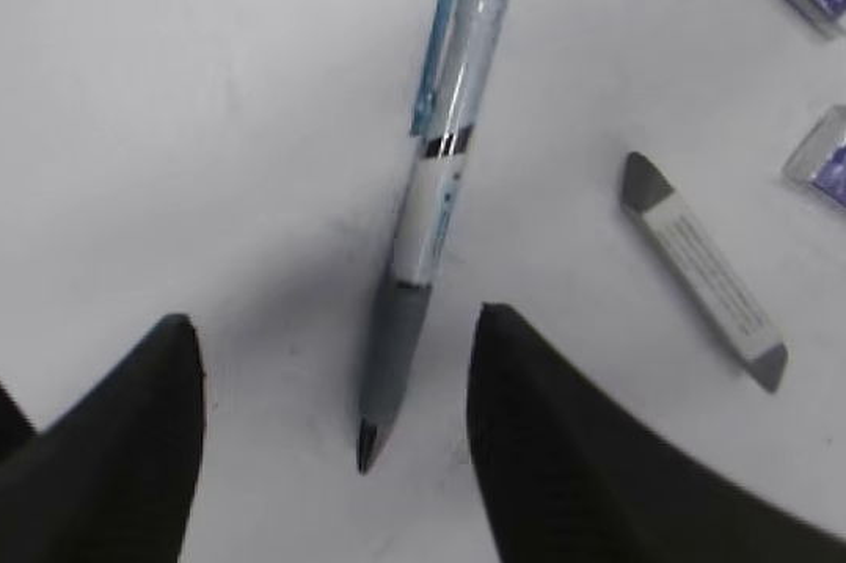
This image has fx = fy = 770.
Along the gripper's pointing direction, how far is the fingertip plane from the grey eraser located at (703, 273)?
About 0.057 metres.
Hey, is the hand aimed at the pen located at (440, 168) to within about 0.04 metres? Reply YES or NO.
YES.
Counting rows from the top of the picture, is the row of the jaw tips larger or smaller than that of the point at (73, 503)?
Smaller.
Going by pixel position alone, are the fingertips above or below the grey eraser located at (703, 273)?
Below.
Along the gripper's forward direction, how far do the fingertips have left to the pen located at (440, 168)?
About 0.061 metres.
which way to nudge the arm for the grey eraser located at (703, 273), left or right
Right.
